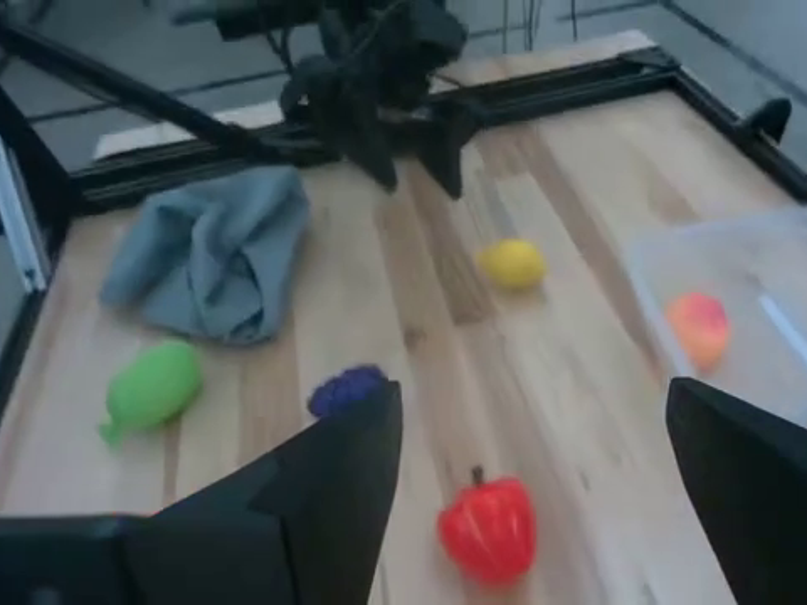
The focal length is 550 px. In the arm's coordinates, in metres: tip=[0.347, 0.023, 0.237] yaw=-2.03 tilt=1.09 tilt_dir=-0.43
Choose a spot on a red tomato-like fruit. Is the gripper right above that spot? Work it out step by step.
Red tomato-like fruit: pixel (488, 521)
Going straight down, the gripper lands: below the image
Gap right in the image ≈ -0.018 m
Gap up in the image ≈ 0.054 m
Image right, in the arm's axes = (cos(yaw), sin(yaw)) = (cos(-2.03), sin(-2.03)) = (-0.443, -0.896)
Image up, in the arm's axes = (-sin(yaw), cos(yaw)) = (0.896, -0.443)
Move = gap right × image right + gap up × image up = -0.018 × (-0.443, -0.896) + 0.054 × (0.896, -0.443) = (0.056, -0.008) m
Goal = tip + move = (0.347, 0.023) + (0.056, -0.008) = (0.403, 0.015) m
Length of the move = √(0.056² + (-0.008)²) = 0.057 m
Lined up (within 0.02 m)? 0.057 ≥ 0.02, so no
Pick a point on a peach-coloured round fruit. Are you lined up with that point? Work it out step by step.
Peach-coloured round fruit: pixel (696, 318)
Going straight down, the gripper lands: below the image
Gap right in the image ≈ 0.135 m
Gap up in the image ≈ 0.202 m
Image right, in the arm's axes = (cos(yaw), sin(yaw)) = (cos(-2.03), sin(-2.03)) = (-0.443, -0.896)
Image up, in the arm's axes = (-sin(yaw), cos(yaw)) = (0.896, -0.443)
Move = gap right × image right + gap up × image up = 0.135 × (-0.443, -0.896) + 0.202 × (0.896, -0.443) = (0.121, -0.210) m
Goal = tip + move = (0.347, 0.023) + (0.121, -0.210) = (0.468, -0.187) m
Length of the move = √(0.121² + (-0.210)²) = 0.242 m
Lined up (within 0.02 m)? 0.242 ≥ 0.02, so no
